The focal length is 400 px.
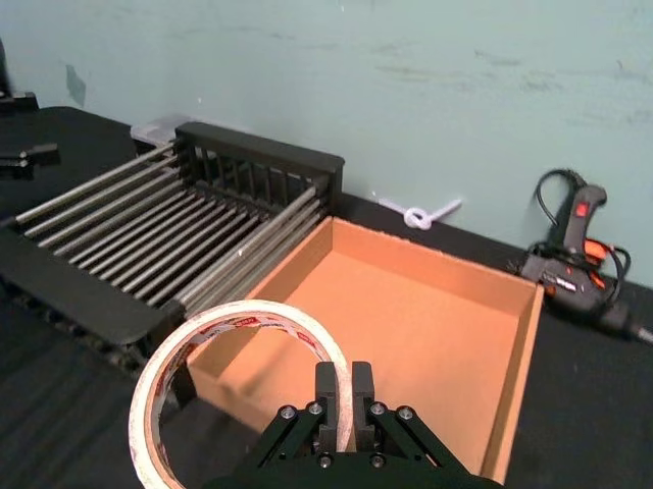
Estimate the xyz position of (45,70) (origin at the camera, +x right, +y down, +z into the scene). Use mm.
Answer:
(-556, -353, 780)

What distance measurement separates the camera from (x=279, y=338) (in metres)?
0.327

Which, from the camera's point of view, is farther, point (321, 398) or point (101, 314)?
point (101, 314)

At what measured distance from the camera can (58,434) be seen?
0.871 feet

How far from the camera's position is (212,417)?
0.275 metres

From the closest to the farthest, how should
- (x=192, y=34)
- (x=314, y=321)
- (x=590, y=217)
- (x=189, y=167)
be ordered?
(x=314, y=321), (x=590, y=217), (x=189, y=167), (x=192, y=34)

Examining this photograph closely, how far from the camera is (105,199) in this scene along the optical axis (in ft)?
1.318

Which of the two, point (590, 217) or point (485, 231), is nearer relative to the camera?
point (590, 217)

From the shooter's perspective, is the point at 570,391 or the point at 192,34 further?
the point at 192,34

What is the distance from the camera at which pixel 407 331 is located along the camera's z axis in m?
0.333

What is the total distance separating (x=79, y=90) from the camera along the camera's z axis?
2.459 feet

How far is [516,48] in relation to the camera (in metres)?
0.329

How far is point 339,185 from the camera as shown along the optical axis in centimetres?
39.3

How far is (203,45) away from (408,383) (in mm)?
486

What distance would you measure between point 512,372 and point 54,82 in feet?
3.080

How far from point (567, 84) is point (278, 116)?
323 mm

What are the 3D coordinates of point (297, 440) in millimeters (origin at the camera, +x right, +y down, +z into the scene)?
(-11, 68, 142)

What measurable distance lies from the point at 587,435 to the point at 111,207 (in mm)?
451

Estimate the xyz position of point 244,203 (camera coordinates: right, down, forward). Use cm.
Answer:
(-9.8, -5.5, 46.7)

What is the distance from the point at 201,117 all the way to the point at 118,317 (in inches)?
17.30

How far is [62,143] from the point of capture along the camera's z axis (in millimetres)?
648

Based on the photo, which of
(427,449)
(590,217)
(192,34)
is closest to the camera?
(427,449)

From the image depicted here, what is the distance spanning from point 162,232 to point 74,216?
0.083 meters
